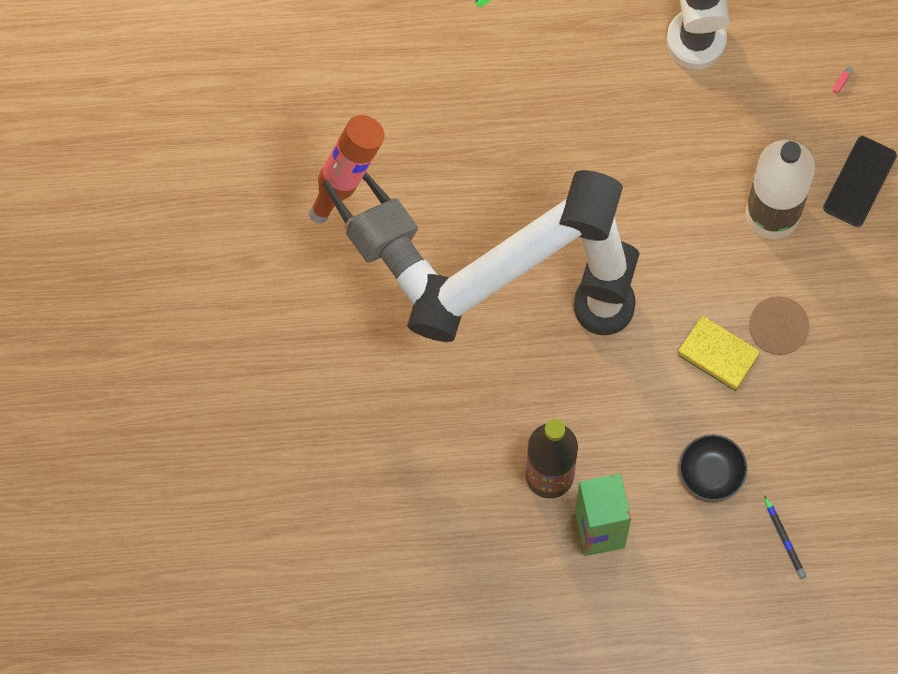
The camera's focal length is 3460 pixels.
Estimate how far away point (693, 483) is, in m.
5.411
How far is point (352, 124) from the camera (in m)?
5.143
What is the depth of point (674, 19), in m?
5.591
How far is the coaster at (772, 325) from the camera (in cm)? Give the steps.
Real span ≈ 9.3 cm
Opposite edges: (749, 325), (808, 325)
Span in the image = 808 - 749 = 59 px
Depth = focal length × real span / span in the image = 3460 × 9.3 / 59 = 545.4 cm
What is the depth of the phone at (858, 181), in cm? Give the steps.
Real span ≈ 14.2 cm
Opposite edges: (840, 219), (878, 143)
Span in the image = √((878 - 840)² + (219 - 143)²) = 85 px
Depth = focal length × real span / span in the image = 3460 × 14.2 / 85 = 578.0 cm
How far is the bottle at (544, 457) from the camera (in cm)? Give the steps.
Real span ≈ 7.4 cm
Opposite edges: (527, 456), (575, 460)
Span in the image = √((575 - 527)² + (460 - 456)²) = 48 px
Depth = focal length × real span / span in the image = 3460 × 7.4 / 48 = 533.4 cm
